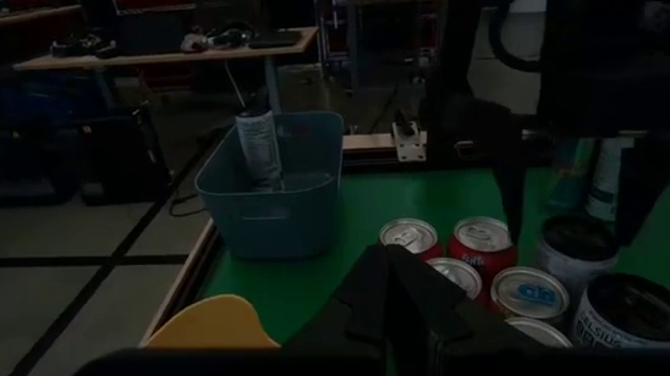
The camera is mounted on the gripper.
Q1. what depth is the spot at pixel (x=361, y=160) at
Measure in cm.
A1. about 76.7 cm

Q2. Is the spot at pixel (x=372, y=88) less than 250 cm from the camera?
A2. no

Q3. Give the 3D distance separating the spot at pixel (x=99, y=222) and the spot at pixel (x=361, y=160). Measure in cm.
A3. about 205.6 cm

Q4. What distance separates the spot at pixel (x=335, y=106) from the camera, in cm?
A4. about 319.2 cm

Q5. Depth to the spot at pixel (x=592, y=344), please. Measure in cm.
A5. about 24.6 cm

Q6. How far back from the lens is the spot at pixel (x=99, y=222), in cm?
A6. about 226.3 cm

